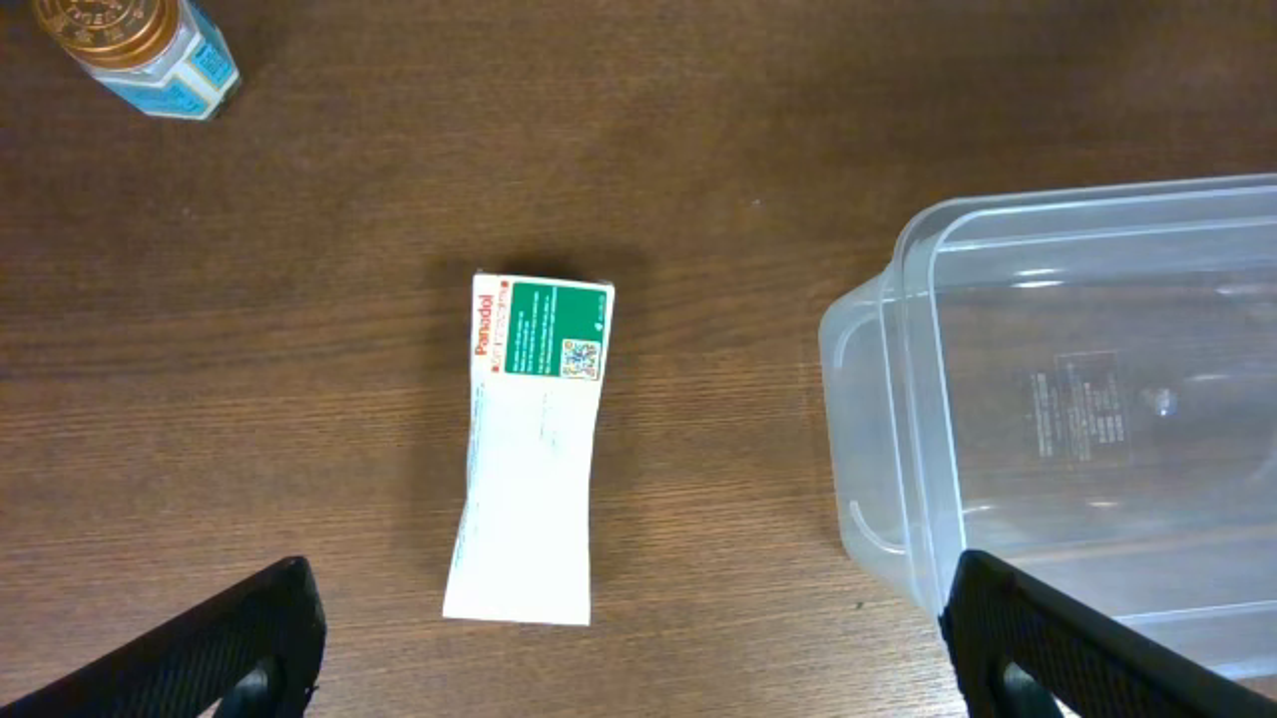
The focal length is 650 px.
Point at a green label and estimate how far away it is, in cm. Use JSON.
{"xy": [555, 312], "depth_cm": 23.3}
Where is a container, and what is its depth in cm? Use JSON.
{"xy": [1048, 358], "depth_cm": 27.6}
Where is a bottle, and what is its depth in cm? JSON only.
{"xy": [144, 42], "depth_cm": 21.3}
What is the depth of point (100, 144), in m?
0.26
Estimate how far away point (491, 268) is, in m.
0.26
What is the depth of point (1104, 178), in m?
0.29
